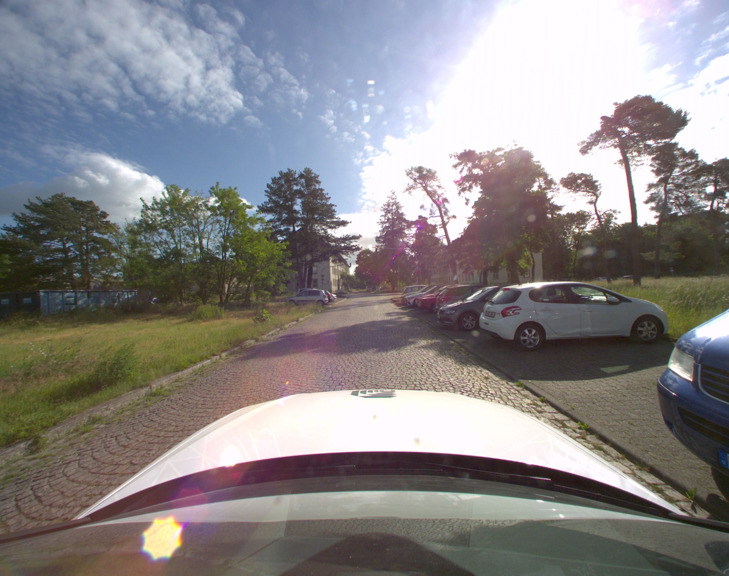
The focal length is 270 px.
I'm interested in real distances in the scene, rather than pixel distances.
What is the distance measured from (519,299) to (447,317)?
331cm

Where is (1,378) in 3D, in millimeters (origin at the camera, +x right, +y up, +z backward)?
(-6610, -1637, -4897)

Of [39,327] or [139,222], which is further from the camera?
[139,222]

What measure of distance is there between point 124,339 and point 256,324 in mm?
4130

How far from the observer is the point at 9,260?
136 feet

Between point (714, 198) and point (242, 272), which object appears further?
point (714, 198)

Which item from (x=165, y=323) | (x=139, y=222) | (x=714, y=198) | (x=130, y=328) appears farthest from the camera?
(x=714, y=198)

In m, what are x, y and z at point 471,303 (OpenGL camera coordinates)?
(3.34, -0.56, -8.97)

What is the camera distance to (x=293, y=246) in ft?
142

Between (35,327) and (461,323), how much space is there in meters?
18.8

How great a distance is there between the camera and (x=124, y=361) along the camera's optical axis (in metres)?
4.44

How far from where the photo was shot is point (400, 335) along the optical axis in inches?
330

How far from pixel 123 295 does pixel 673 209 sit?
249 ft

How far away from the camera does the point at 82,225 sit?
4683cm

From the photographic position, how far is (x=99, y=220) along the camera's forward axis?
50.0 metres

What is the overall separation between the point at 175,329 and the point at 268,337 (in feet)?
16.9

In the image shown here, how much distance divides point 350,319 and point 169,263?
1512cm

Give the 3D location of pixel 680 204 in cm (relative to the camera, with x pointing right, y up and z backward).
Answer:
(5106, 1327, -4480)

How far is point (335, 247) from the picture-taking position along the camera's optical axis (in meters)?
44.9

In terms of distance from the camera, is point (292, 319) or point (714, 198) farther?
point (714, 198)

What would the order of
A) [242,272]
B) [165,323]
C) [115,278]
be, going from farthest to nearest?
[115,278], [242,272], [165,323]

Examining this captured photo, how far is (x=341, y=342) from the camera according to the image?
24.3 ft

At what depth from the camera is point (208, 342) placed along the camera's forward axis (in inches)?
293
